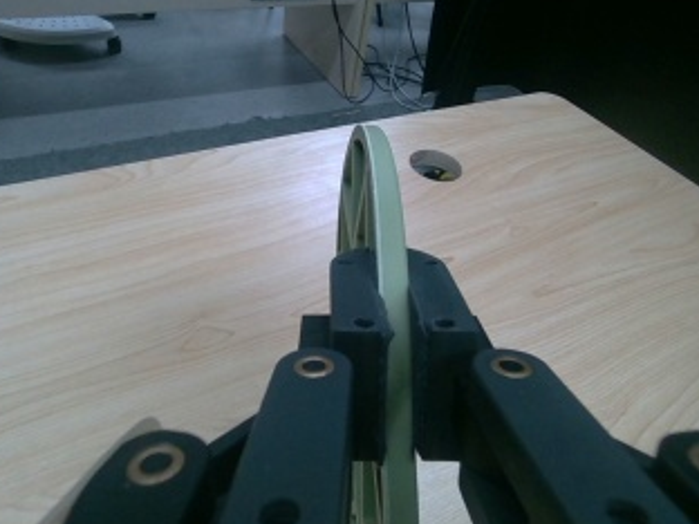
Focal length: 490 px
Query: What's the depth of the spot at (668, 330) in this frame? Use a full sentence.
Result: Looking through the camera, the spot at (668, 330) is about 34.7 cm away.
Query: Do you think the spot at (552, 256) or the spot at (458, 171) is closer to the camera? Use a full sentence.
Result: Depth-wise, of the spot at (552, 256) and the spot at (458, 171), the nearer is the spot at (552, 256).
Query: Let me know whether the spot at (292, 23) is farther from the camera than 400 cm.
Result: Nope.
